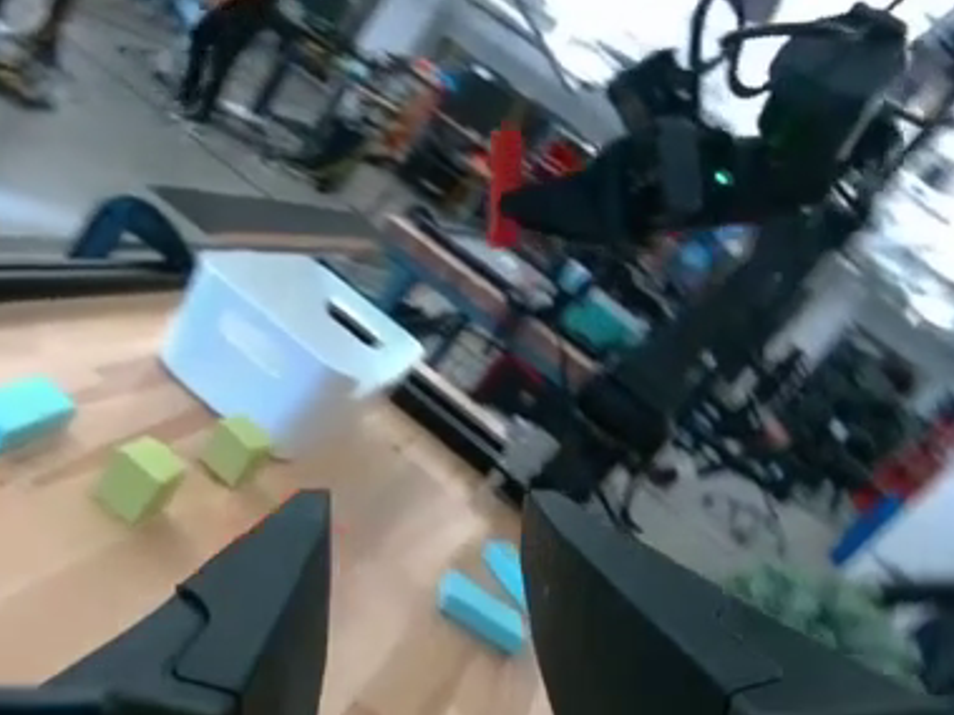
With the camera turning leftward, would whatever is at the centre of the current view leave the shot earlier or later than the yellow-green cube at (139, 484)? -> earlier
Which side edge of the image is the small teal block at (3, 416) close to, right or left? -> left
